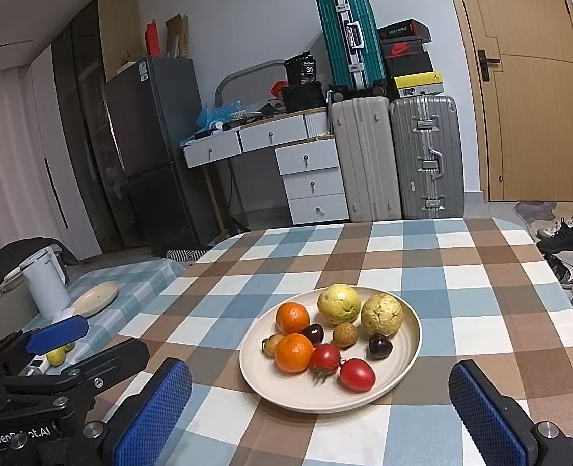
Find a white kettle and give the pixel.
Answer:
[46, 284]

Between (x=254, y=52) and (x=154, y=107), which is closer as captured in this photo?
(x=154, y=107)

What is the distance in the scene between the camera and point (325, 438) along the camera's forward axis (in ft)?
0.738

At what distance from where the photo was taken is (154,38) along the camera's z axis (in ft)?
6.451

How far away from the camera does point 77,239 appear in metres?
2.817

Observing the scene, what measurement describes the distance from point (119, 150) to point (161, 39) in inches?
38.36

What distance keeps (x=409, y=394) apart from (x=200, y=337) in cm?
29.4

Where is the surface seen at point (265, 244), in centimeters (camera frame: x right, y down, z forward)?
(-4.6, 2.6, 69.4)

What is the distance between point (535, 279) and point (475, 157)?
6.091ft

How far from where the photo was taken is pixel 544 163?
163.6cm

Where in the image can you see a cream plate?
(383, 379)

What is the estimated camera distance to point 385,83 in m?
1.510

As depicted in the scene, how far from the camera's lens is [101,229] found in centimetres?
265.3

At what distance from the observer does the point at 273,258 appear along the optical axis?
611mm

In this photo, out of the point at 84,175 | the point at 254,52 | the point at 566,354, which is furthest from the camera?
the point at 84,175

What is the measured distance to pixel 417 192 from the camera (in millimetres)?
1569

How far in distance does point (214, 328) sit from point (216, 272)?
199 millimetres

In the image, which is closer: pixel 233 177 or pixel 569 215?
pixel 569 215

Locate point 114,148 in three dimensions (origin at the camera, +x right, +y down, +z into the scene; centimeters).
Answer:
(-138.3, -71.8, 218.3)

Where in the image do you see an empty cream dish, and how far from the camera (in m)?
(97, 297), 0.850 m
